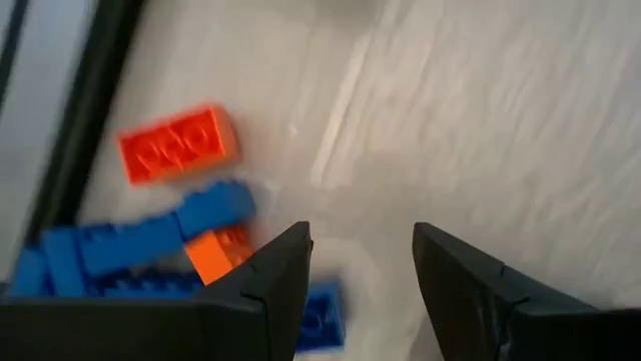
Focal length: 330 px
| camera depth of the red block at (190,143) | 18cm |
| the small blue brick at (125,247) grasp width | 2cm |
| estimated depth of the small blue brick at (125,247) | 18cm |
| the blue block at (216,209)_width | 2cm |
